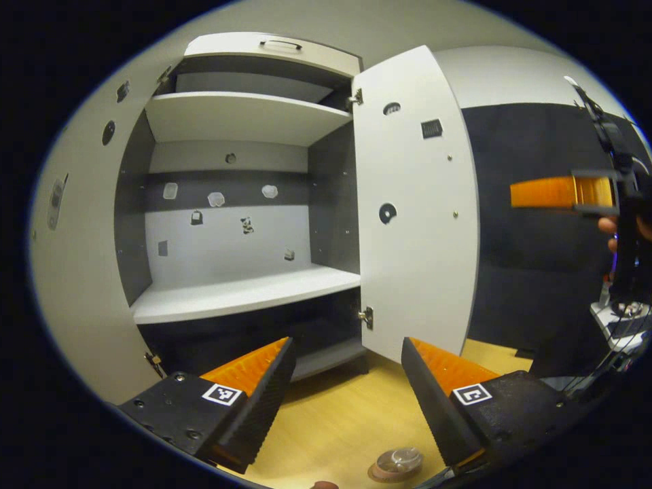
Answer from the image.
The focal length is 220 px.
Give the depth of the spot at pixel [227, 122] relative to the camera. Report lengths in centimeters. 41.4cm
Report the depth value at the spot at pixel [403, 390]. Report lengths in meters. 0.380m
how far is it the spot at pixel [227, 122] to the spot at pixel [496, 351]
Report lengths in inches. 39.7in
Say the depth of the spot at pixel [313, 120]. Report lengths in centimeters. 45.9cm
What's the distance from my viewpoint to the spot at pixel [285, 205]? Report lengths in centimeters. 61.0cm
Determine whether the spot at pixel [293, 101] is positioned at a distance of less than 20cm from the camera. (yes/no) no
